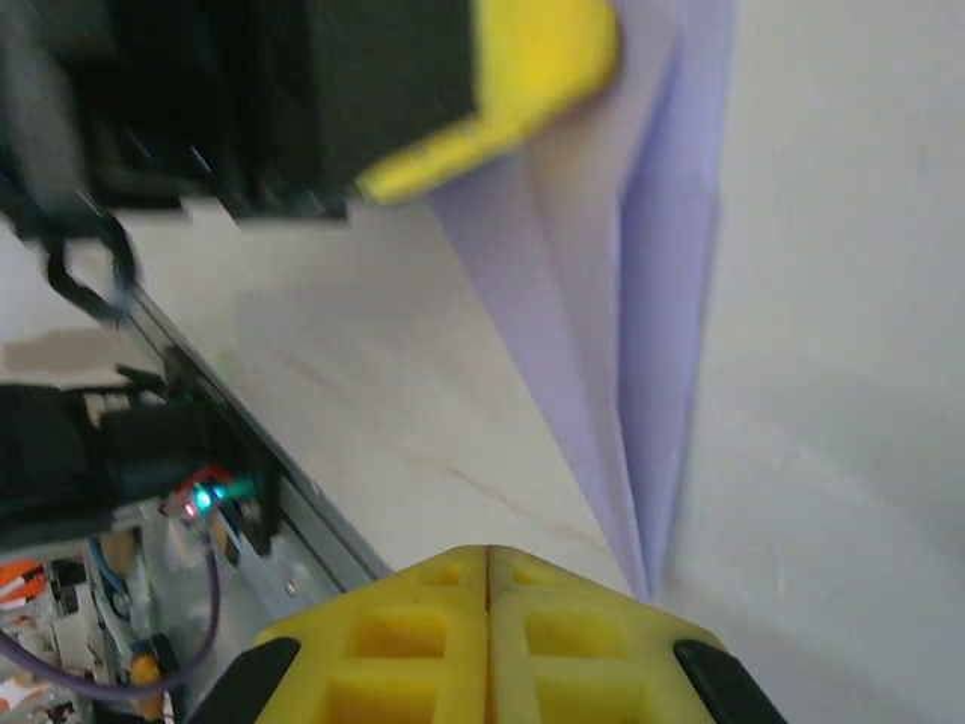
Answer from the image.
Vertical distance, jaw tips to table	0.060 m
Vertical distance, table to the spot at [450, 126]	0.043 m
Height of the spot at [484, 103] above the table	0.039 m
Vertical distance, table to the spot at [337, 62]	0.058 m
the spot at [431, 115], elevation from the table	0.046 m
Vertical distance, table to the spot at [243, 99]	0.068 m
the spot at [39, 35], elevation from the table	0.102 m
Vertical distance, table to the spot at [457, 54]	0.042 m
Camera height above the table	0.115 m
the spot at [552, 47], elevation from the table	0.023 m
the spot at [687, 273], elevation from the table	0.000 m
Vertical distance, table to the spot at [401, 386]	0.000 m
